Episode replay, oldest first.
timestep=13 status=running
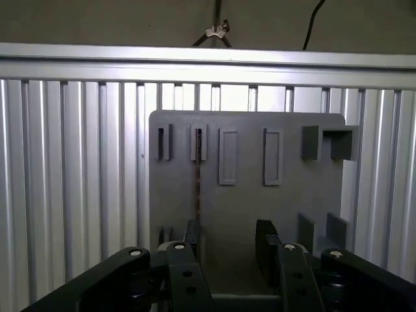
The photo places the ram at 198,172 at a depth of 26.6 cm.
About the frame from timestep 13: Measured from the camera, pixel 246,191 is 27.2 cm away.
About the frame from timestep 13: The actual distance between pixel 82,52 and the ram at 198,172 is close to 17.2 cm.
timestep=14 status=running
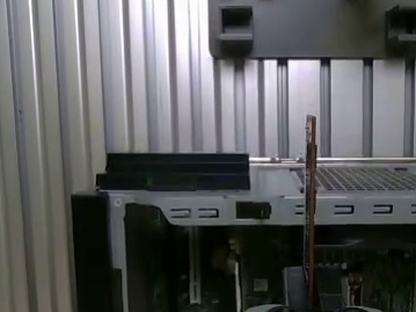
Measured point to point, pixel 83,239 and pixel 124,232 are 2.2 cm apart.
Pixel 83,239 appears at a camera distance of 26.7 cm.
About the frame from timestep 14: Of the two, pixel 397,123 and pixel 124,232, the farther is pixel 397,123.
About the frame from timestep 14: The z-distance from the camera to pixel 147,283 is 42.2 cm.
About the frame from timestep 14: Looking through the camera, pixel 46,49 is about 42.5 cm away.
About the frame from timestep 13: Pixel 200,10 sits 100.3 cm from the camera.
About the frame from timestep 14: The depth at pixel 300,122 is 41.2 cm.
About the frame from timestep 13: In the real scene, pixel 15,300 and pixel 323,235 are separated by 34.7 cm, point to point.
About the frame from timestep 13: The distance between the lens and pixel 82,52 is 26.3 cm.
